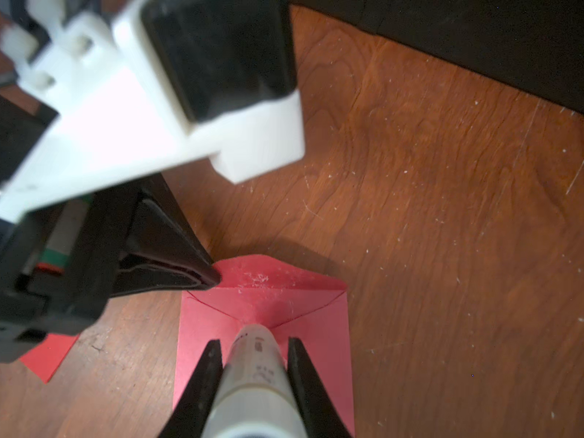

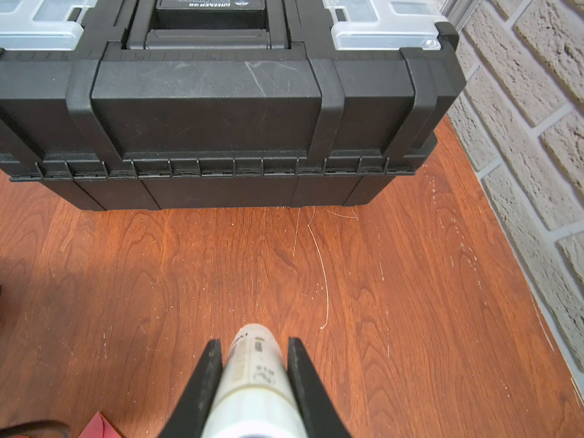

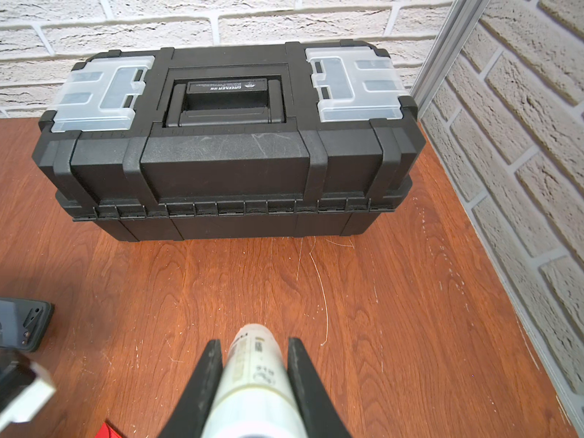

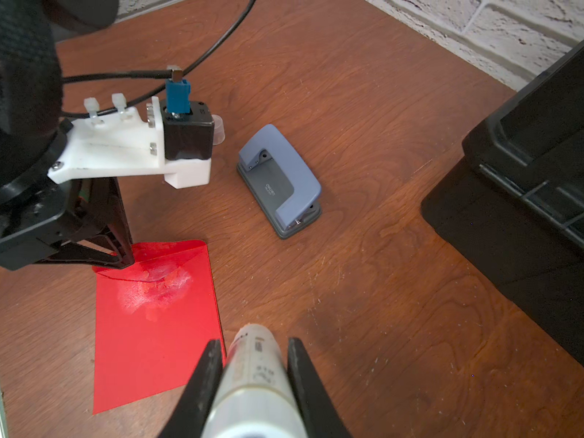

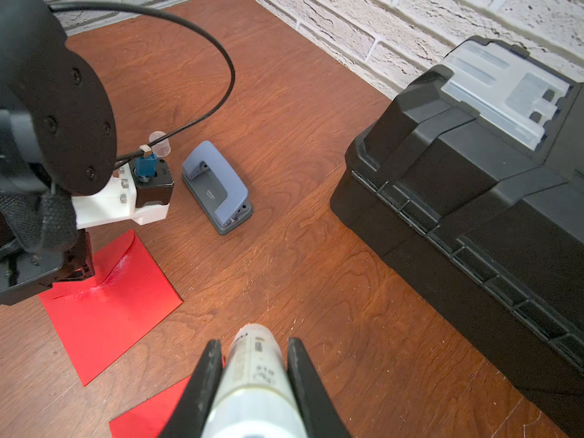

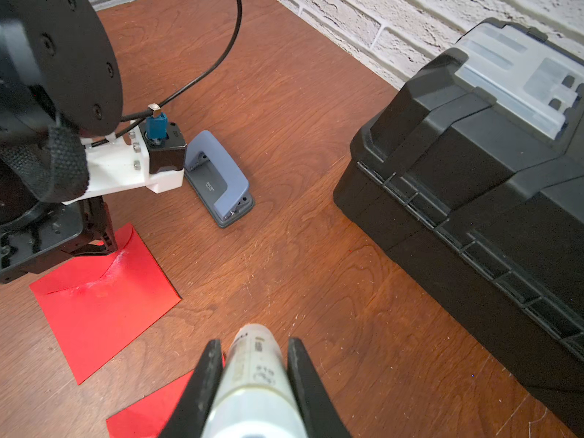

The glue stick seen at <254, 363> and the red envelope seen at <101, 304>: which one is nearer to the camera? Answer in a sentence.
Measured from the camera, the closer of the glue stick seen at <254, 363> and the red envelope seen at <101, 304> is the glue stick.

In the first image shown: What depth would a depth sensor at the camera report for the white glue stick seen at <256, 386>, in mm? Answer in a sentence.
Along the camera's viewing axis, the white glue stick seen at <256, 386> is 60 millimetres out.

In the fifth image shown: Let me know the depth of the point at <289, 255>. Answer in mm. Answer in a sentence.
The picture puts the point at <289, 255> at a depth of 319 millimetres.

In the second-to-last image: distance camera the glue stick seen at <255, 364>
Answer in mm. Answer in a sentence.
The distance between the lens and the glue stick seen at <255, 364> is 67 millimetres.

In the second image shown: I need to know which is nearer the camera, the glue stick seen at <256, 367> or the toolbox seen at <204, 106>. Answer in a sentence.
Looking at the glue stick seen at <256, 367> and the toolbox seen at <204, 106>, what sits nearer the lens is the glue stick.

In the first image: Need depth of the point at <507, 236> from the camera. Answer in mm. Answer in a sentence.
The distance between the lens and the point at <507, 236> is 194 millimetres.

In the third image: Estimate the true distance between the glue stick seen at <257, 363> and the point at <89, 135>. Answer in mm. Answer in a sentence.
Measured in 3D, the distance from the glue stick seen at <257, 363> to the point at <89, 135> is 263 millimetres.

